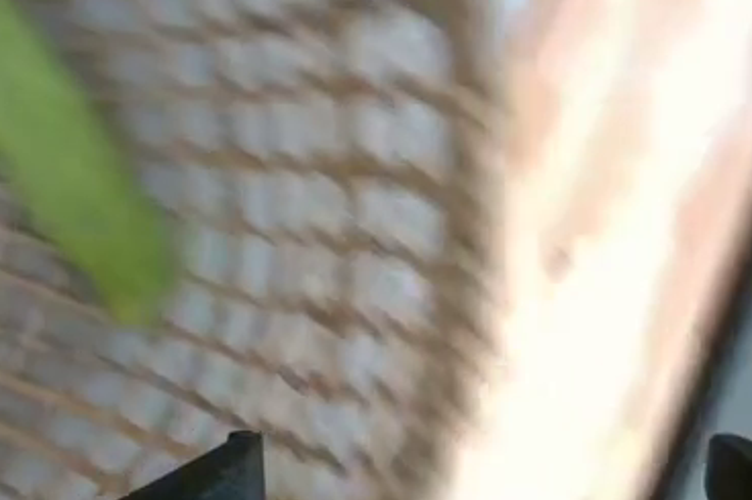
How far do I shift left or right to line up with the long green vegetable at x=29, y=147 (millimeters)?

155 millimeters to the left

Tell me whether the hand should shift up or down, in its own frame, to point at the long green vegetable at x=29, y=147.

up

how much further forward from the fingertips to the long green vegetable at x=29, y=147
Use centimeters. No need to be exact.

roughly 15 centimeters

